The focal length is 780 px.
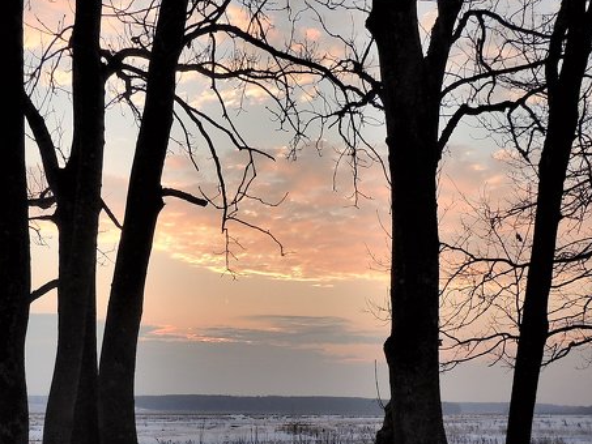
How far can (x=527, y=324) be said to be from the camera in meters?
4.63

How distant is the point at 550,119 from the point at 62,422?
4.56 metres

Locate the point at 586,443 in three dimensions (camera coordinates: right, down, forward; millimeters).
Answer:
(10611, 8129, 27764)

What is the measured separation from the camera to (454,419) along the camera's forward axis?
69893 mm

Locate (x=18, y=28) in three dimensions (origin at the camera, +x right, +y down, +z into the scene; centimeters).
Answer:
(-223, -153, 651)

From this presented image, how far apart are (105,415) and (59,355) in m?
0.66

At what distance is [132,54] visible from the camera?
744 cm

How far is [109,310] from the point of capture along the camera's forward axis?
686 centimetres

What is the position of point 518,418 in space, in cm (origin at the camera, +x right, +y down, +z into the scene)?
(132, 118, 454)

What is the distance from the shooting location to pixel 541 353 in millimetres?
4635

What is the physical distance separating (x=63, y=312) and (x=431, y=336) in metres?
3.36

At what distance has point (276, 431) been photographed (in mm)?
38134

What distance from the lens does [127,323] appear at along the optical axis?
6.83 meters

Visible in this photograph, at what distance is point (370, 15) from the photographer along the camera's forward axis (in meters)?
5.36

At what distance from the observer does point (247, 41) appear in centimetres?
718
